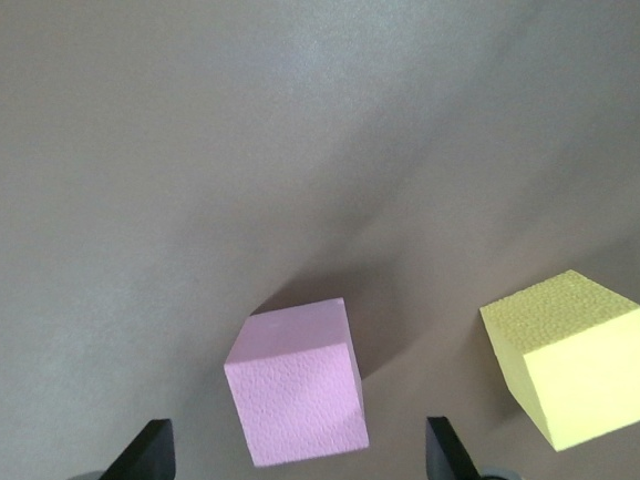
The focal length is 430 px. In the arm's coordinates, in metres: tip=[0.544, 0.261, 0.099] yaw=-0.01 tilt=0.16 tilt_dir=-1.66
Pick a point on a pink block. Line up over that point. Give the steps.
Pink block: pixel (297, 383)
Going straight down, the gripper lands at: (306, 373)
Gap right in the picture ~ -0.005 m
Gap up in the picture ~ -0.004 m
Picture right, in the arm's axes = (cos(yaw), sin(yaw)) = (cos(-0.01), sin(-0.01)) = (1.000, -0.010)
Picture up, in the arm's axes = (-sin(yaw), cos(yaw)) = (0.010, 1.000)
Move = gap right * picture right + gap up * picture up = -0.005 * (1.000, -0.010) + (-0.004) * (0.010, 1.000) = (-0.005, -0.004) m
Target = tip + move = (0.544, 0.261) + (-0.005, -0.004) = (0.539, 0.257) m
Length of the move = sqrt((-0.005)**2 + (-0.004)**2) = 0.006 m
Lined up before the move (within 0.02 m)? 0.006 < 0.02, so yes
